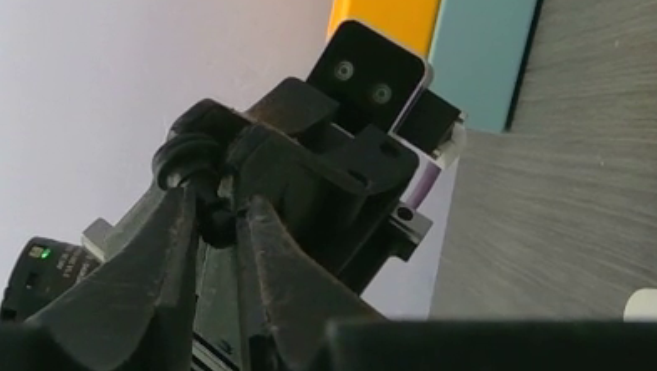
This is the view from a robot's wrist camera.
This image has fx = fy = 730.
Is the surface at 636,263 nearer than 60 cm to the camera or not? Yes.
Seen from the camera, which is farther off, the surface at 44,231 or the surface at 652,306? The surface at 44,231.
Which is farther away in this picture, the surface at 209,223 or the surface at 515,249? The surface at 515,249.
